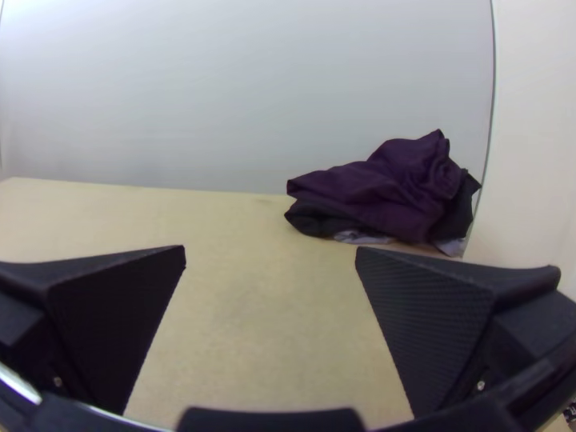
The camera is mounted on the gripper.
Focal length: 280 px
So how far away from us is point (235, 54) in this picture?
55.7cm from the camera.
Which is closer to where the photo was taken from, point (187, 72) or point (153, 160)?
Going with point (187, 72).
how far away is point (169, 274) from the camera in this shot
Looks like 9.0cm.
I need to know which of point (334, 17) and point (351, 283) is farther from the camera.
That's point (334, 17).
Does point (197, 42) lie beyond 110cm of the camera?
No.
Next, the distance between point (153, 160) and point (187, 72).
Approximately 25.6cm.
